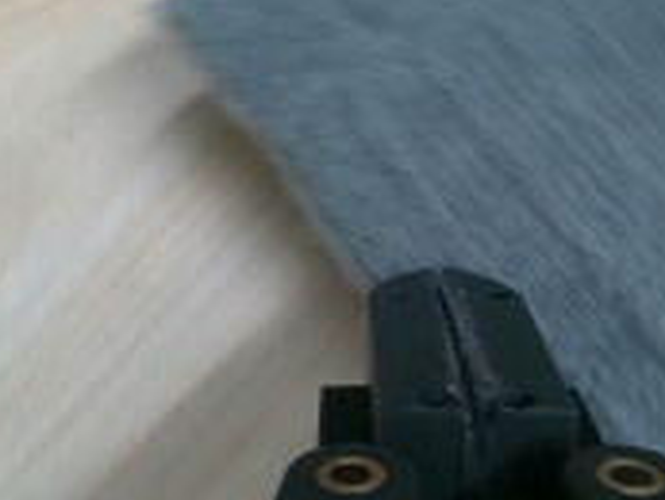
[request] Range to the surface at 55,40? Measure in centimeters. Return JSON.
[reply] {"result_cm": 13.8}
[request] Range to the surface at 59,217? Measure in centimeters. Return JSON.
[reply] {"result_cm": 12.7}
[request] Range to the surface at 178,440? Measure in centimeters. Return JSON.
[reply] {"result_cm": 11.6}
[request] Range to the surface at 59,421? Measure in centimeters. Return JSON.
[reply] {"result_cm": 11.5}
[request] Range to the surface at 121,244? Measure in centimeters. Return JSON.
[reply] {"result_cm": 12.6}
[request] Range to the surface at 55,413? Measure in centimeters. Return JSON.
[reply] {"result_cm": 11.6}
